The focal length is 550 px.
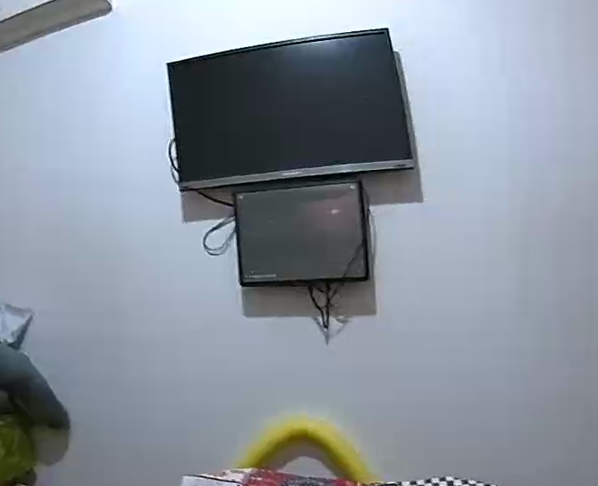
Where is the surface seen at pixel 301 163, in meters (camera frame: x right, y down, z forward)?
(0.013, -0.235, 1.632)

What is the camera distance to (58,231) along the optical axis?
5.989ft

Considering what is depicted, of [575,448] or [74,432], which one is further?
[74,432]

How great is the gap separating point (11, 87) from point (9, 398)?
1.20 metres

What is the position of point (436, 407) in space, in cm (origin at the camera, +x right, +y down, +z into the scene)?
(44.2, 47.1, 160.3)

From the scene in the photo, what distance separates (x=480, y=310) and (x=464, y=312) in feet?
0.16

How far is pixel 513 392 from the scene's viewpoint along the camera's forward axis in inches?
61.57

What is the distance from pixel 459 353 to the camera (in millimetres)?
1599

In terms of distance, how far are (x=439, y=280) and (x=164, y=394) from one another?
0.96 metres

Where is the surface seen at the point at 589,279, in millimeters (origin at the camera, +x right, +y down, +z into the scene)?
(922, 64, 1542)

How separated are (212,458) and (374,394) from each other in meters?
0.58

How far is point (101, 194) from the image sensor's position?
1.80 metres

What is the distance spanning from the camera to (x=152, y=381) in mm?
1747

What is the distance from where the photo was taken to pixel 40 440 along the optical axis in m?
1.79

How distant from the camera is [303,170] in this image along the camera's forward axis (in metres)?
1.63

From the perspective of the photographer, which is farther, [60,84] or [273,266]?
[60,84]

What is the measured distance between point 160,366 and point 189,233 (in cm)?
45.1

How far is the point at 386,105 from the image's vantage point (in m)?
1.60

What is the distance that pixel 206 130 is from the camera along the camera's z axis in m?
1.68

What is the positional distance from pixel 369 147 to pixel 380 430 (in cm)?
83.8
